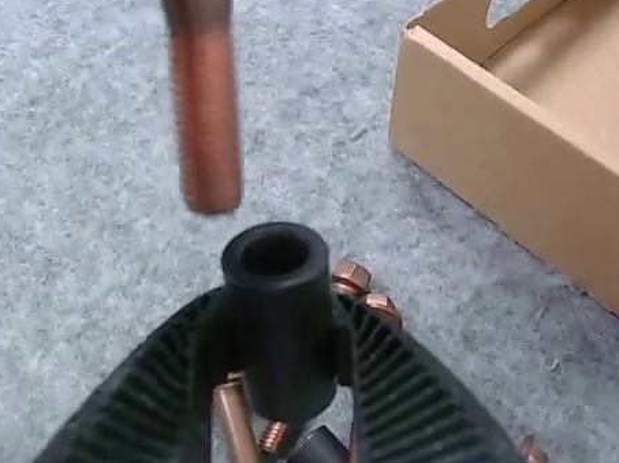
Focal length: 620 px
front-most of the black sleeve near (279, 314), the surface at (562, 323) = black sleeve near (279, 314)
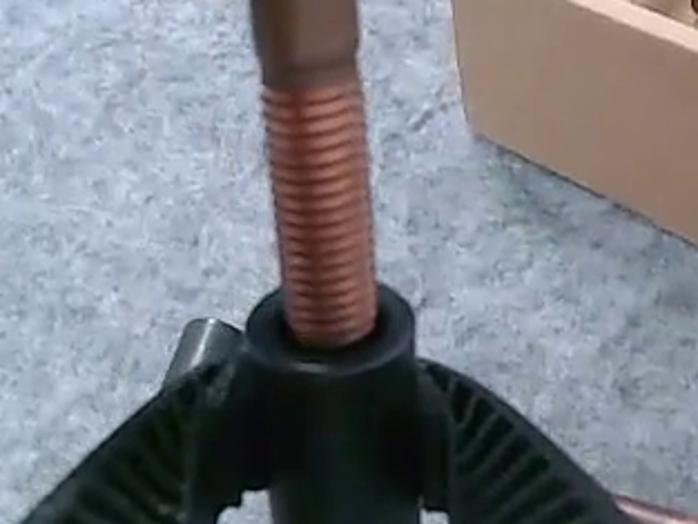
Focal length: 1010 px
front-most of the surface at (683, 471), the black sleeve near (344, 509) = black sleeve near (344, 509)
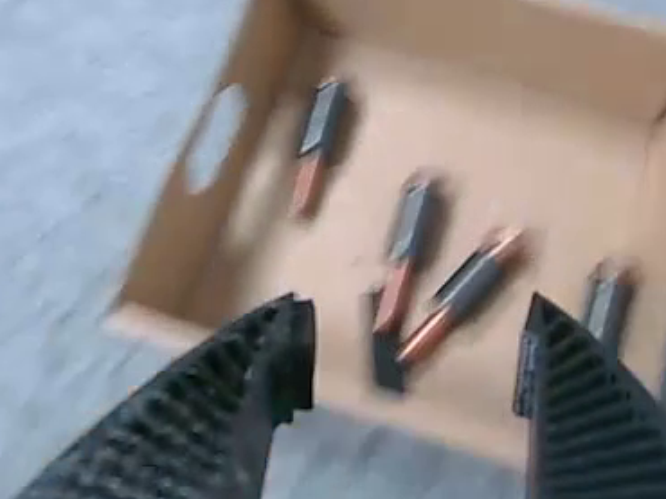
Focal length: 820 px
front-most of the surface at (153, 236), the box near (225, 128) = surface at (153, 236)
